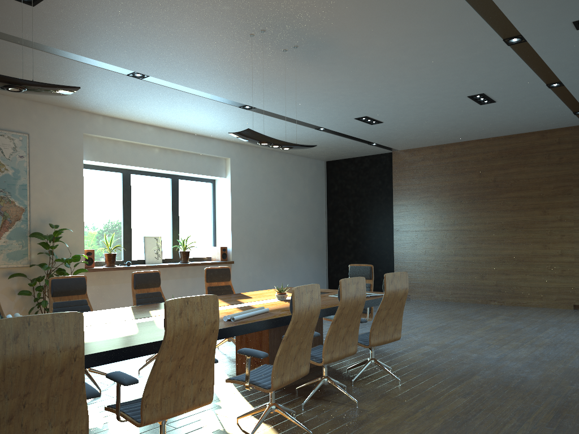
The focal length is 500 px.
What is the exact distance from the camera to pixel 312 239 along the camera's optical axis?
13547 millimetres

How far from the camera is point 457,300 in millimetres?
11590

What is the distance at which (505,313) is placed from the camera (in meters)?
9.77

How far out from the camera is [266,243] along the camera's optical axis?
12073mm

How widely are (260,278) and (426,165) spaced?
4.83m

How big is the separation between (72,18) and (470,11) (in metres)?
3.98

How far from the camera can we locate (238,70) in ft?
21.6

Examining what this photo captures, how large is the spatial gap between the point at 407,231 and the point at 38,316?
35.9 ft

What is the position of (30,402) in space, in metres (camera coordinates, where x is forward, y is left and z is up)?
(2.31, 1.20, -0.75)

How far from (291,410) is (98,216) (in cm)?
653

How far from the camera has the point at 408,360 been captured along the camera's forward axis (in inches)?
236

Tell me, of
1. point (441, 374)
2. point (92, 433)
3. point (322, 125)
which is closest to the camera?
point (92, 433)

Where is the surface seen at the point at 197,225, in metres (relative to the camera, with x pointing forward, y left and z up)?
(11.06, 2.04, 0.33)

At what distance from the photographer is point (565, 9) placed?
4988 mm

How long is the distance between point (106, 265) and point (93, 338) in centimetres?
583

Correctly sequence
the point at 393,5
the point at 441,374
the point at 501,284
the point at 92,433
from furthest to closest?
the point at 501,284 > the point at 441,374 > the point at 393,5 > the point at 92,433

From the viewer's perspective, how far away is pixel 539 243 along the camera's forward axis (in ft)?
34.5

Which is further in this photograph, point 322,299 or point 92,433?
point 322,299

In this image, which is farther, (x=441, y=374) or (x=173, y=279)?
(x=173, y=279)

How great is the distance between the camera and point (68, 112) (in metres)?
8.28

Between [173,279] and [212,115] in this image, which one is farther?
[173,279]

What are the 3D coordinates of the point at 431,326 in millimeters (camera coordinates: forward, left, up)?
(8350, -2361, -1447)

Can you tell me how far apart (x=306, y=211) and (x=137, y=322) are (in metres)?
9.45
